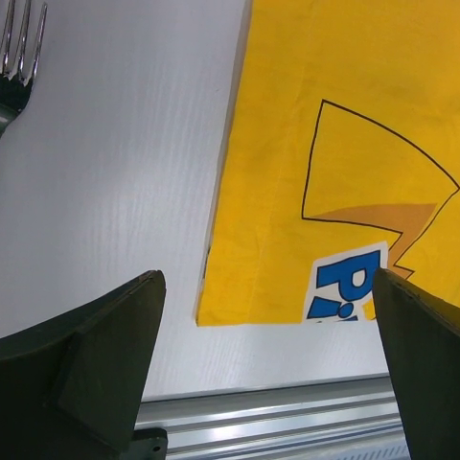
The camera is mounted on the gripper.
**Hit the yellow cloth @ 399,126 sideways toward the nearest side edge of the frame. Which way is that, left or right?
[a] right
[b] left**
a

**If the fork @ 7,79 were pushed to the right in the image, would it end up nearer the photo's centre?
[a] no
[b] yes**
b

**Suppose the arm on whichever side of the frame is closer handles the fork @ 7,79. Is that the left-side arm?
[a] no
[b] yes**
b

